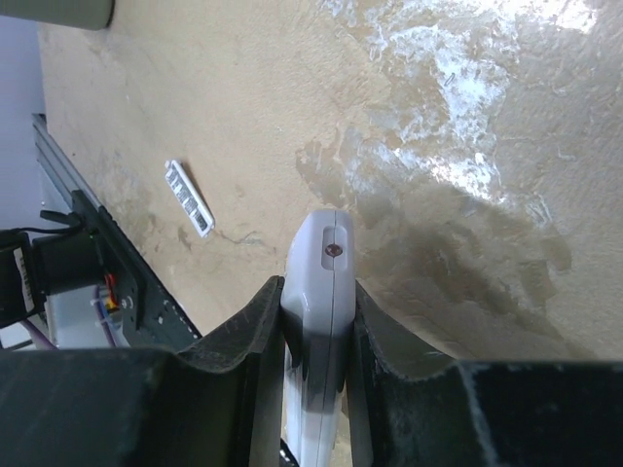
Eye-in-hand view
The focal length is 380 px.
Which is closer to the camera if you compare pixel (211, 196) and pixel (266, 381)?
1) pixel (211, 196)
2) pixel (266, 381)
-> 2
Which is closer to the camera if you compare pixel (19, 66) and pixel (320, 413)?
1) pixel (19, 66)
2) pixel (320, 413)
-> 2
Which is closer to the camera if you compare pixel (107, 70) and pixel (508, 176)?
1) pixel (107, 70)
2) pixel (508, 176)
-> 2
Estimate the distance from the camera to pixel (301, 41).
1) 271 mm
2) 175 mm
-> 2
